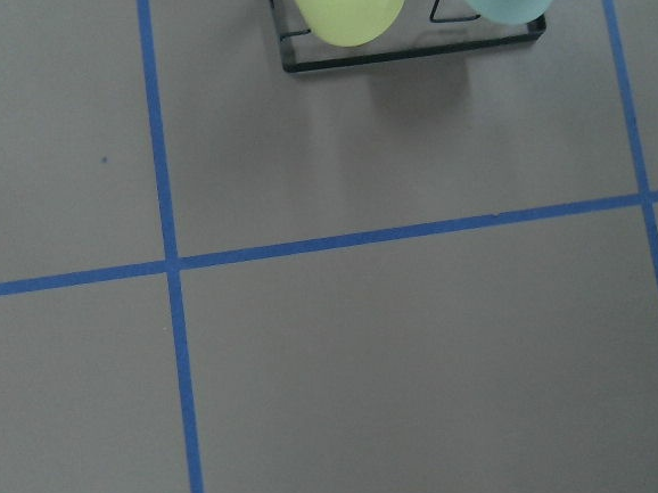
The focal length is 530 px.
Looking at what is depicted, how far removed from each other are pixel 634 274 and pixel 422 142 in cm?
21.5

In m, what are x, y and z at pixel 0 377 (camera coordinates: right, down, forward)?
(-0.258, 0.103, 0.415)

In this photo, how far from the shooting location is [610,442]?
435mm

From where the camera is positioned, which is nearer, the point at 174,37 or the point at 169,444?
the point at 169,444

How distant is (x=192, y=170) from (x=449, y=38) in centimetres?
24.5

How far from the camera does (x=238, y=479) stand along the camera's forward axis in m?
0.417

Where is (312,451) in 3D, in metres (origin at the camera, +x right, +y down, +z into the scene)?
(-0.013, 0.165, 0.422)

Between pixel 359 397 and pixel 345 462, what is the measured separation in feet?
0.172

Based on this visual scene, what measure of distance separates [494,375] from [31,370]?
0.372m

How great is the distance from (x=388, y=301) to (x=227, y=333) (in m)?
0.134

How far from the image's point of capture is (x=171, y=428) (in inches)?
16.44

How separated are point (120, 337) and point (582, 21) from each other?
0.479m

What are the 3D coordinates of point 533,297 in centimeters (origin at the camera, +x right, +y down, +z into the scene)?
(17.2, 4.3, 44.3)

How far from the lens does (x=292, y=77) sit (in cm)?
44.8

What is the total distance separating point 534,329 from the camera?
44.1 centimetres

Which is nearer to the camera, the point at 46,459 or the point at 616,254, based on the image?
the point at 46,459

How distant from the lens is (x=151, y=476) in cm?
41.4

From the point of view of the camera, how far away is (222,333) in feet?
1.400

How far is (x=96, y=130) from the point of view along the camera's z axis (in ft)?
1.433

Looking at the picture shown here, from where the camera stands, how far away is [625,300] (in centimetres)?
44.7

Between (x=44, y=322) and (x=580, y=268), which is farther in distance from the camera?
(x=580, y=268)
